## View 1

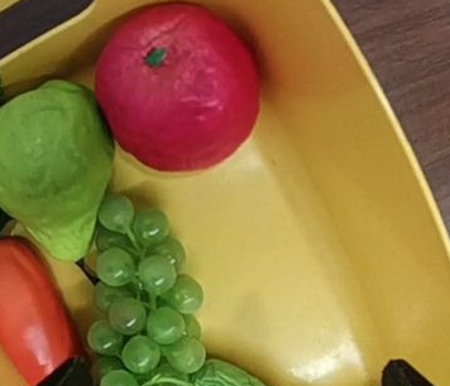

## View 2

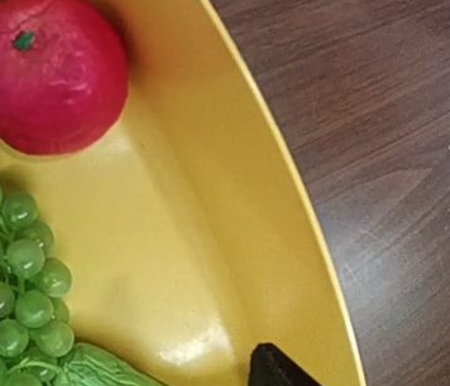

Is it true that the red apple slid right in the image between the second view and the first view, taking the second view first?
yes

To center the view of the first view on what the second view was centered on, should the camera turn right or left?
right

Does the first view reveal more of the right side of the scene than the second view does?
no

